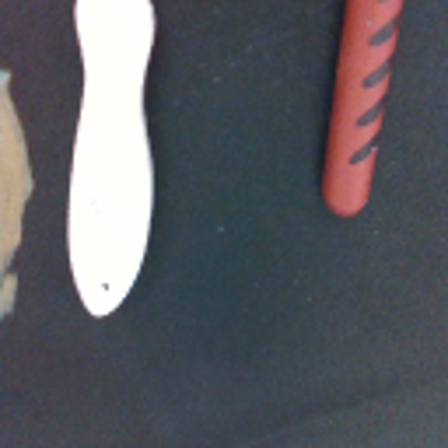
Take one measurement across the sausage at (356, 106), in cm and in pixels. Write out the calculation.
True size ≈ 2.0 cm
Edges: (335, 103), (383, 110)
Apparent size = sqrt((383 - 335)^2 + (110 - 103)^2) = 49 px
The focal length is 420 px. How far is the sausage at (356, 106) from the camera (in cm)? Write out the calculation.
Distance from the camera = focal length * true size / apparent size = 420 * 2.0 / 49 = 17.1 cm
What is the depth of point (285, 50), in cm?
18.3
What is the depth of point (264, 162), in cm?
20.1
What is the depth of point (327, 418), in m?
0.258
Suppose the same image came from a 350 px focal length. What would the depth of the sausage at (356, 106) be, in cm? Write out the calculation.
Distance from the camera = focal length * true size / apparent size = 350 * 2.0 / 49 = 14.3 cm
